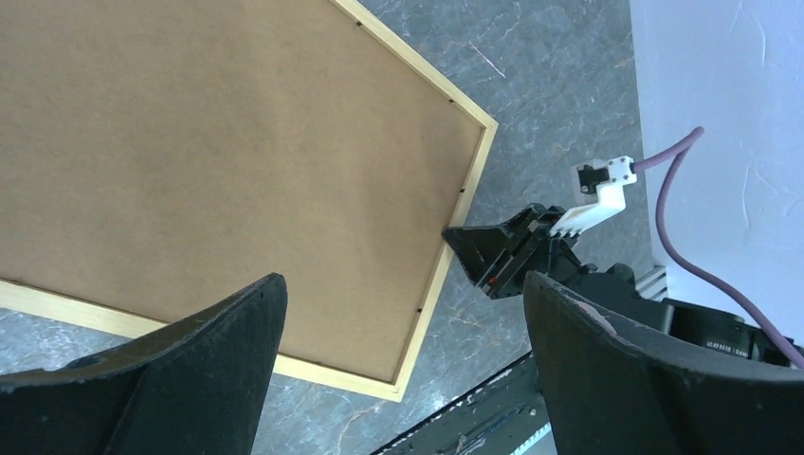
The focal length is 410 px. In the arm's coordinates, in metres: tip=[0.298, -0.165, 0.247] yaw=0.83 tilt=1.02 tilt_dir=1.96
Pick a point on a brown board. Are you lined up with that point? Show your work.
Brown board: at (244, 142)
Spot straight below the gripper: (245, 251)
Gap right in the image: about -0.002 m
Gap up in the image: about 0.091 m
Image right, in the arm's axes = (cos(yaw), sin(yaw)) = (cos(0.83), sin(0.83)) = (0.675, 0.738)
Image up, in the arm's axes = (-sin(yaw), cos(yaw)) = (-0.738, 0.675)
Move = gap right * image right + gap up * image up = -0.002 * (0.675, 0.738) + 0.091 * (-0.738, 0.675) = (-0.069, 0.060) m
Target = tip + move = (0.298, -0.165) + (-0.069, 0.060) = (0.229, -0.105) m
Distance to move = sqrt((-0.069)^2 + 0.060^2) = 0.091 m
Lined up (within 0.02 m)? 0.091 >= 0.02, so no
